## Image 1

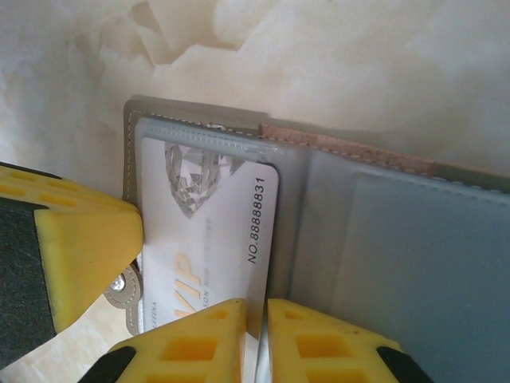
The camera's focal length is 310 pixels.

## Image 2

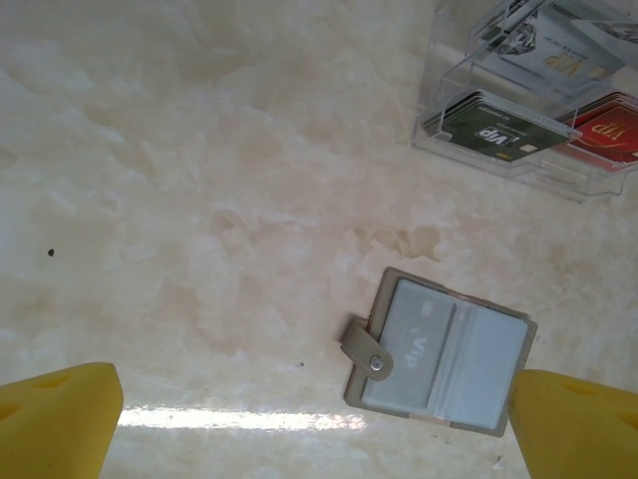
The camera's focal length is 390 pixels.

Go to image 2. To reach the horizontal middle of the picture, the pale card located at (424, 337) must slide left.
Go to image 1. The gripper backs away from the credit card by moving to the right.
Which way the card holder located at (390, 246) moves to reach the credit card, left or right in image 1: left.
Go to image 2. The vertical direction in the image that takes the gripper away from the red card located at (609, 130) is down.
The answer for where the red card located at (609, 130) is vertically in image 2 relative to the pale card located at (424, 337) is up.
